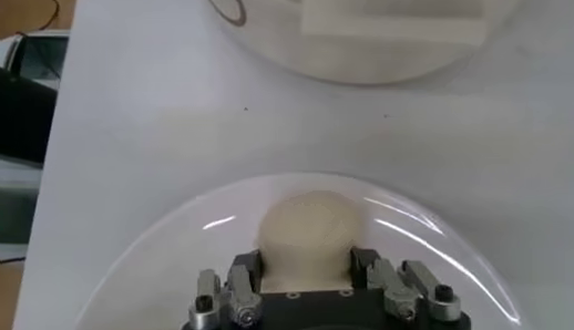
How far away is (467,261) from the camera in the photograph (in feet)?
0.820

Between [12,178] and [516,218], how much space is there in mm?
922

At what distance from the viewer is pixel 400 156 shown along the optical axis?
0.938 ft

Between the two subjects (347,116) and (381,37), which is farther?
(347,116)

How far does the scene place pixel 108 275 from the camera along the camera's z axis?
0.241m

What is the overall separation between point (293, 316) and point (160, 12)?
282 mm

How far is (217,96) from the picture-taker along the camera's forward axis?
0.980 ft

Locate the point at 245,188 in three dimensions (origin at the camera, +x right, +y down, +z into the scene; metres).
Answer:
(-0.029, 0.017, 0.256)

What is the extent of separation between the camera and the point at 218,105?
297 mm

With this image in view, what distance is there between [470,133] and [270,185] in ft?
0.546

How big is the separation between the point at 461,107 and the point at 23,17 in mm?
1401

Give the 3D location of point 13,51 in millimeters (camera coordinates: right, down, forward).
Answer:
(-664, -276, 888)

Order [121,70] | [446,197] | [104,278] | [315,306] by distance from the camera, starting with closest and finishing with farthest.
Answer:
[315,306] → [104,278] → [446,197] → [121,70]

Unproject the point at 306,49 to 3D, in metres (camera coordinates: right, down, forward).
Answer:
(0.013, -0.080, 0.255)

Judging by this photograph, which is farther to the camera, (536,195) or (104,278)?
(536,195)

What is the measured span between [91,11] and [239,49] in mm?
135

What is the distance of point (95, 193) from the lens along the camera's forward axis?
0.911ft

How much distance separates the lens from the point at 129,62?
12.06 inches

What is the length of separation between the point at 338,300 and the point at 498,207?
18.6 cm

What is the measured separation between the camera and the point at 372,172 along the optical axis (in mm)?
283

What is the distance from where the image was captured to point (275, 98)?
0.299 meters

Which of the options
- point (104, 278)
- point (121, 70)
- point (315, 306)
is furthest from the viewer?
point (121, 70)

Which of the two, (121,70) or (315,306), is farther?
(121,70)
